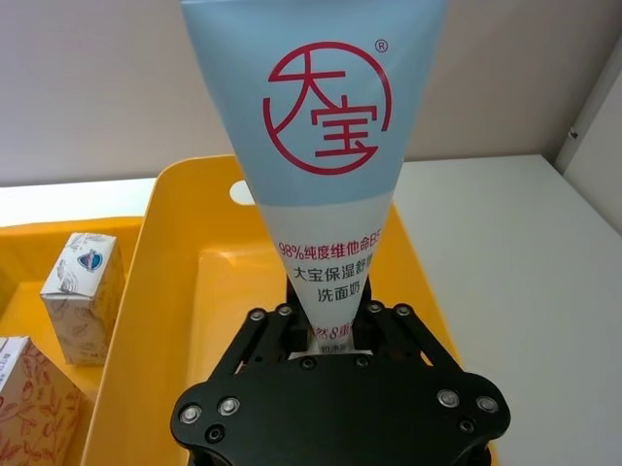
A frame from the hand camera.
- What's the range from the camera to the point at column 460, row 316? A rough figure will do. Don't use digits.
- three hundred eighty-two millimetres
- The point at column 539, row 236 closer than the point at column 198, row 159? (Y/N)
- N
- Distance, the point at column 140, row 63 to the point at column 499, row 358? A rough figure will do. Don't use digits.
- four hundred sixty-five millimetres
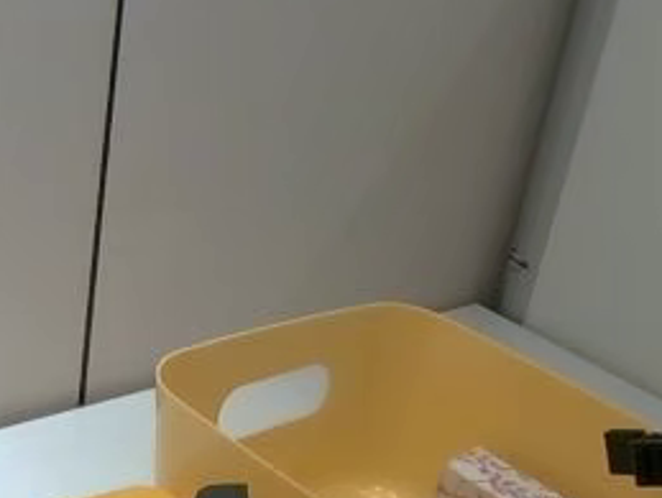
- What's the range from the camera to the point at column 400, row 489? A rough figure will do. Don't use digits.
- five hundred fifty-six millimetres
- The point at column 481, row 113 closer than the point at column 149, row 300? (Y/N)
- N
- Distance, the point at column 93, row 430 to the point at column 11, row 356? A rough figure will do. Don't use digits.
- sixty-six millimetres
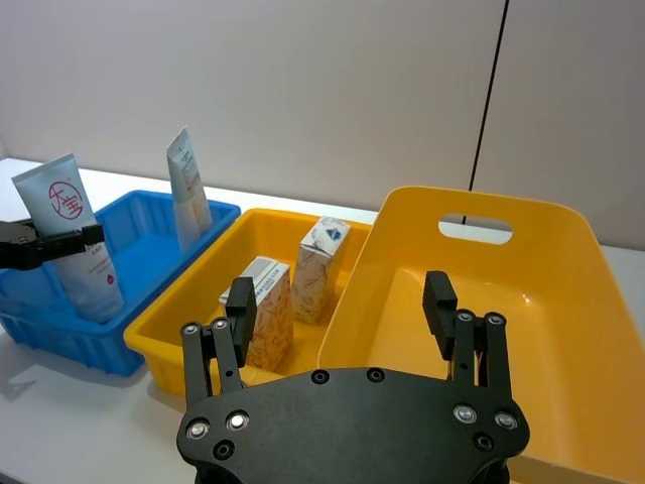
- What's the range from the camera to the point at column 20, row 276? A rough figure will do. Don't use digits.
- four hundred thirty-two millimetres
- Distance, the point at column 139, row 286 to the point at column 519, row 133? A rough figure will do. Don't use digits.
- five hundred seven millimetres
